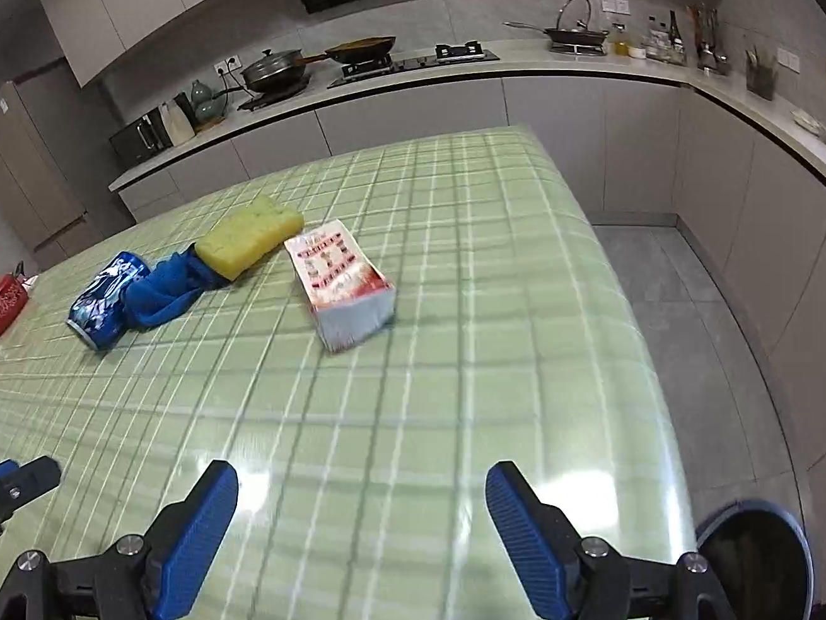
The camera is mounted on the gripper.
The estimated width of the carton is 0.050 m.
